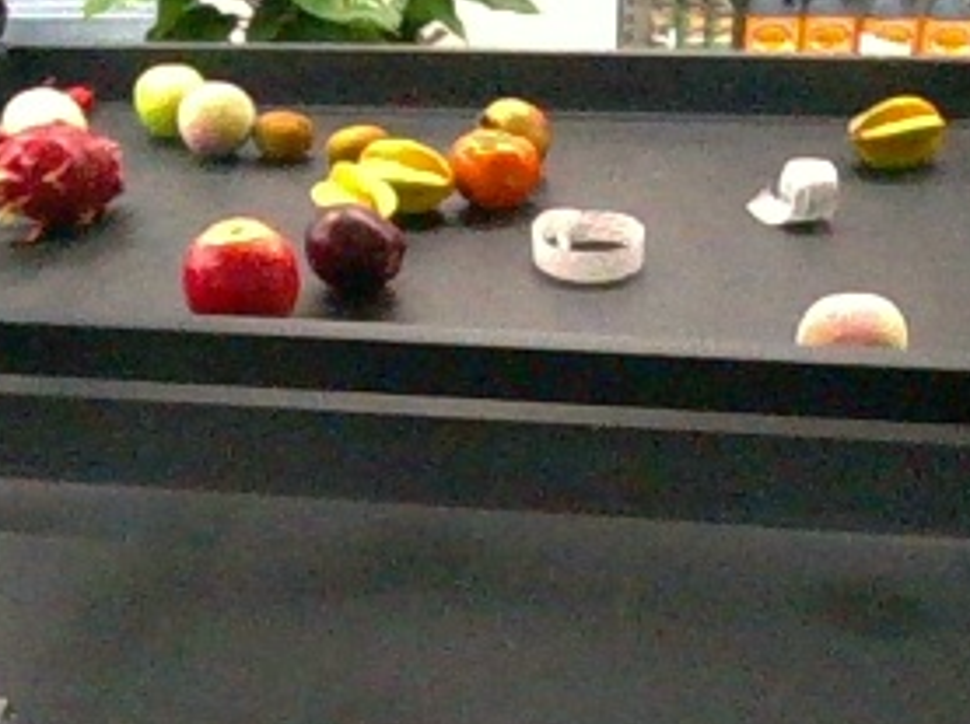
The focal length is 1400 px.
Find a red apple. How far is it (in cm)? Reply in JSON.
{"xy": [239, 267], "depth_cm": 109.8}
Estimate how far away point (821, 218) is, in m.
1.28
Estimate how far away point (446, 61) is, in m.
1.56
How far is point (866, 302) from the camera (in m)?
1.02
